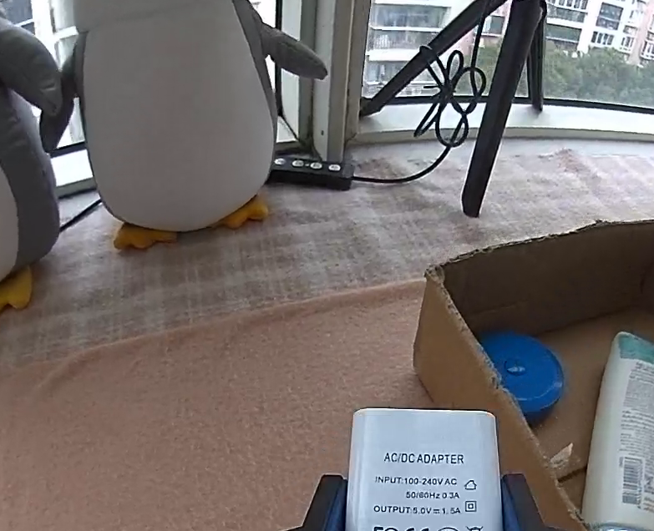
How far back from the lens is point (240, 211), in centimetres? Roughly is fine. 33 centimetres
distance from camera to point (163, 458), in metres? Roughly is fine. 0.21 metres
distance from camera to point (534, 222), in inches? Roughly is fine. 14 inches
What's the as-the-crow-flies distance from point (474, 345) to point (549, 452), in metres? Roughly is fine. 0.07 metres
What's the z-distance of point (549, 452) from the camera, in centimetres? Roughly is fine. 20 centimetres
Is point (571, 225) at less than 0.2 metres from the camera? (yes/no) no
